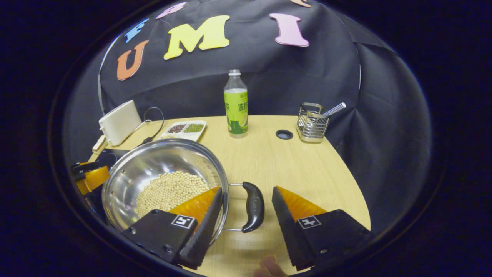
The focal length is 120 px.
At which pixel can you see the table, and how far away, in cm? [284, 169], 26.1 cm
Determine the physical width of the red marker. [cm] No red marker in this image.
